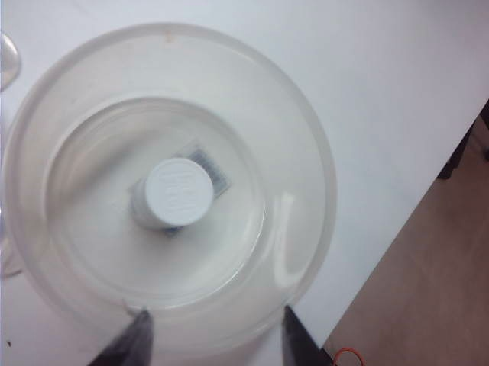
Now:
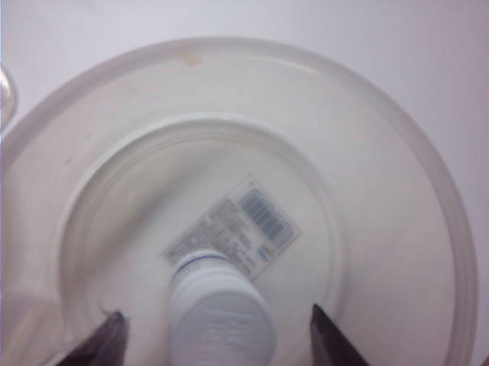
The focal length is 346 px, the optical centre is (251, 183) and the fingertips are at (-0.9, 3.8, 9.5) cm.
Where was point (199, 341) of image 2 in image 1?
[164, 196]
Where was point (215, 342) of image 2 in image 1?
[175, 194]
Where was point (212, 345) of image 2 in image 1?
[174, 196]
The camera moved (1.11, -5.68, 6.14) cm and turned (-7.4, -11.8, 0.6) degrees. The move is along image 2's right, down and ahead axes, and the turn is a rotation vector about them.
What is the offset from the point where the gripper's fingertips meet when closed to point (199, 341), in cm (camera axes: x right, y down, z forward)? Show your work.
Same point in image 1: (164, 196)
Lens distortion: small
Corrected for the turn = (164, 196) rotated by (7.4, 11.8, -0.6) degrees = (237, 152)
Parallax in y = 152 - 341 = -189 px
Pixels from centre = 152 - 183 = -31 px
Depth = (focal length * move down - pixels from centre * move ahead) / parallax = (346 * (-5.68) - (-31) * 6.14) / (-189) = (-1965.28 - (-190.34)) / (-189) = -1774.94 / (-189) = 9.4 cm
Right of the camera = (x - centre x) * depth / focal length = (199 - 251) * 9.4 / 346 = -1.4 cm
Down from the camera = (y - centre y) * depth / focal length = (341 - 183) * 9.4 / 346 = 4.3 cm
From the fingertips = (right, down, depth) - fingertips = (-1.4, 4.3, 9.4) - (-0.9, 3.8, 9.5) = (-0.5, 0.5, -0.1) cm
Is that point where the fingertips would close? yes
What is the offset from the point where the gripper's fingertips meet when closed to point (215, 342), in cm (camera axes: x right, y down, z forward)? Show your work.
Same point in image 1: (175, 194)
Lens distortion: small
Corrected for the turn = (175, 194) rotated by (7.4, 11.8, -0.6) degrees = (247, 150)
Parallax in y = 150 - 342 = -192 px
Pixels from centre = 150 - 183 = -33 px
Depth = (focal length * move down - pixels from centre * move ahead) / parallax = (346 * (-5.68) - (-33) * 6.14) / (-192) = (-1965.28 - (-202.62)) / (-192) = -1762.66 / (-192) = 9.2 cm
Right of the camera = (x - centre x) * depth / focal length = (215 - 251) * 9.2 / 346 = -1.0 cm
Down from the camera = (y - centre y) * depth / focal length = (342 - 183) * 9.2 / 346 = 4.2 cm
From the fingertips = (right, down, depth) - fingertips = (-1.0, 4.2, 9.2) - (-0.9, 3.8, 9.5) = (-0.1, 0.4, -0.3) cm
Is that point where the fingertips would close? yes
